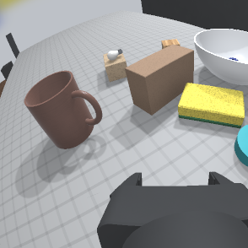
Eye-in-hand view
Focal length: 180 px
Range to the bowl seen at column 240, row 50 in centimeters? Format: JSON
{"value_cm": 34.1}
how far is the bowl seen at column 240, row 50 from point column 202, row 2 in real life
Use centimeters. Format: JSON
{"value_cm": 54.3}
I need to know if the box seen at column 160, row 77 is closer than 50 centimetres to the camera. Format: JSON
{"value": true}
